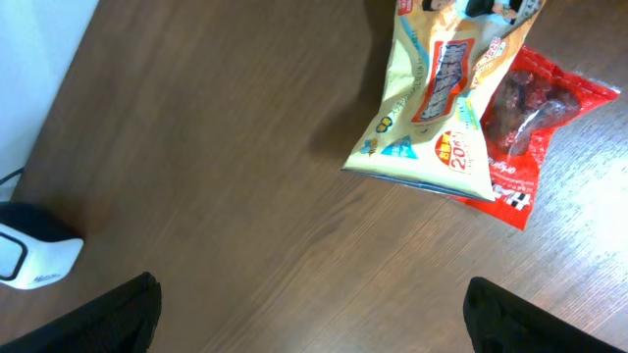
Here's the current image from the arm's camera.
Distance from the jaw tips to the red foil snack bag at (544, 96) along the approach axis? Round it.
22 cm
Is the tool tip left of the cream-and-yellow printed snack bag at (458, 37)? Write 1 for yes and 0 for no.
1
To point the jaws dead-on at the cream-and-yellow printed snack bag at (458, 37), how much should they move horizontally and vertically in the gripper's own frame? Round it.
right: 13 cm, up: 7 cm
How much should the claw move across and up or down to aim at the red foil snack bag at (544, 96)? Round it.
right: 21 cm, up: 2 cm
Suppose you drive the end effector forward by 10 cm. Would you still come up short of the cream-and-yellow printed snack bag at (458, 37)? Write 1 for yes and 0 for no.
1
